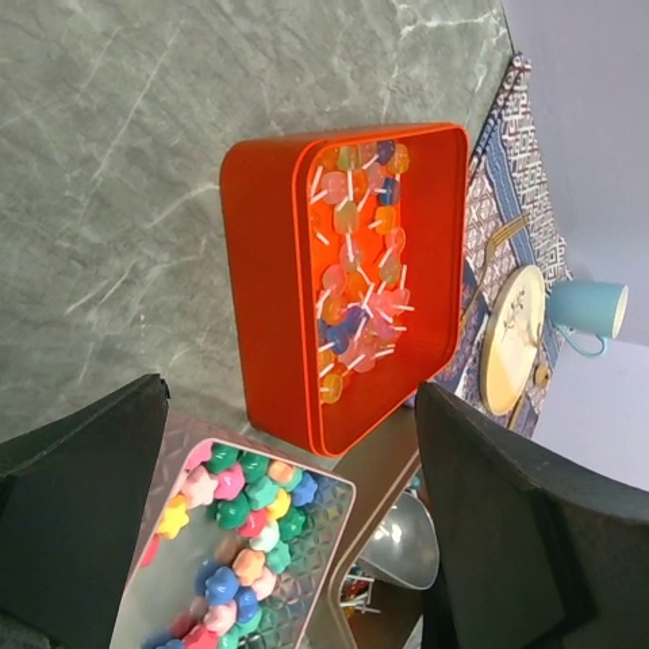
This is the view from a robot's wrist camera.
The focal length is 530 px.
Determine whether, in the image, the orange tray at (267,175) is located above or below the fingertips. above
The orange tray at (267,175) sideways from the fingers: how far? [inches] 0.7 left
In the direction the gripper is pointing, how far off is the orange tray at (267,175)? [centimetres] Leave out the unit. 14.2
